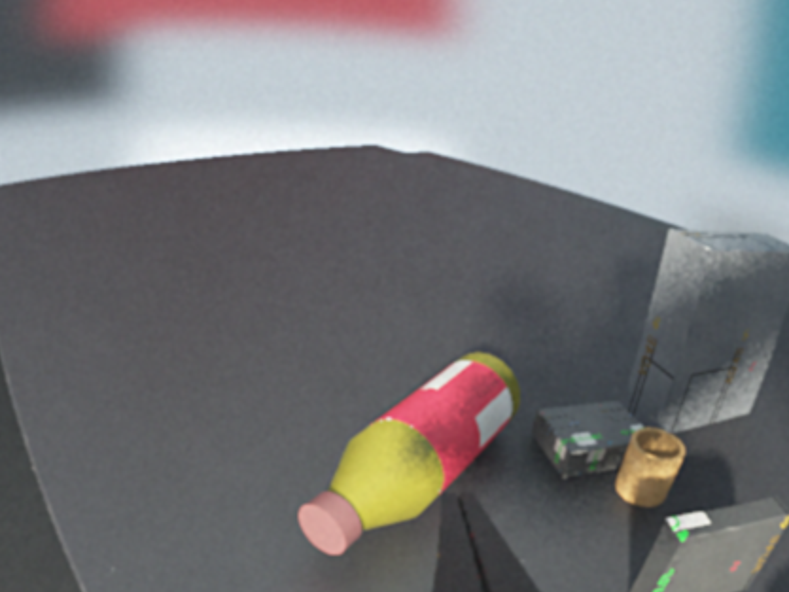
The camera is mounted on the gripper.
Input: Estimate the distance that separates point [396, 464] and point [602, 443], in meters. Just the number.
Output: 0.16
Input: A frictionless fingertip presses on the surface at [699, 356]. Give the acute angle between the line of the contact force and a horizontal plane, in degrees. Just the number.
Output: 0
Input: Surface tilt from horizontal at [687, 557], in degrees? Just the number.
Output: 90
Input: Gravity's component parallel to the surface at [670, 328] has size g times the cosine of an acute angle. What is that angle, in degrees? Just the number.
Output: 0
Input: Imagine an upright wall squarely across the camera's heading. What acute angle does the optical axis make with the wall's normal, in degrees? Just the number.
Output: 23
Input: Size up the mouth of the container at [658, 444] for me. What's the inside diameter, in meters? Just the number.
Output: 0.03
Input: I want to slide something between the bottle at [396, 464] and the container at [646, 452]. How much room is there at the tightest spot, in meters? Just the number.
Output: 0.08
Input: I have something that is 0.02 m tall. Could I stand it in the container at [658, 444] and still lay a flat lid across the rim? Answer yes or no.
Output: Yes
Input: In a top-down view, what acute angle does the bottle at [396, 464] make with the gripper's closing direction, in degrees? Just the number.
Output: 57
